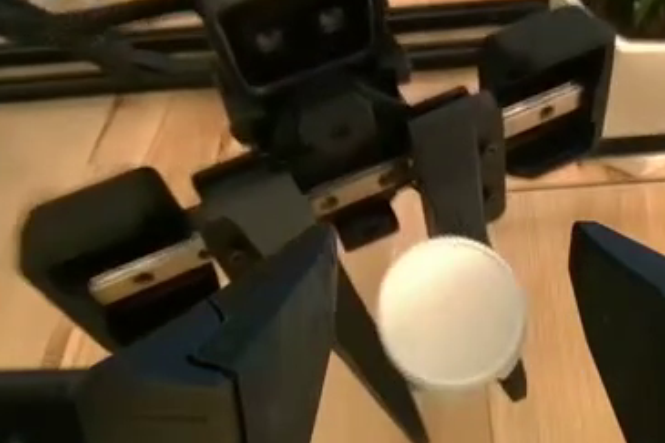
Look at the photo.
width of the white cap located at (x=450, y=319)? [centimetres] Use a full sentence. The real-world width of the white cap located at (x=450, y=319) is close to 2.6 cm.
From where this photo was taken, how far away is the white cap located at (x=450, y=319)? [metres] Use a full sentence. The distance from the camera to the white cap located at (x=450, y=319) is 0.103 m.
